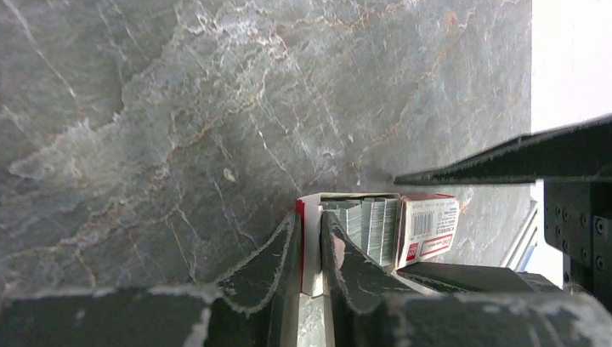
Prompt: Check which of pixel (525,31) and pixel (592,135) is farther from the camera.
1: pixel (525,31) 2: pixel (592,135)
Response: 1

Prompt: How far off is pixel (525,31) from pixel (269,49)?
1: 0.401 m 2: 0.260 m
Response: 1

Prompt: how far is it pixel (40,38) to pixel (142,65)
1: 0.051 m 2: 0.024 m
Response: 2

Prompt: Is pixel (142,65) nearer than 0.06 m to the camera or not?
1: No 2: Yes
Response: 1

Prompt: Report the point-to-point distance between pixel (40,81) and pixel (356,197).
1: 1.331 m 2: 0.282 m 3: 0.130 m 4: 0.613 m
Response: 3

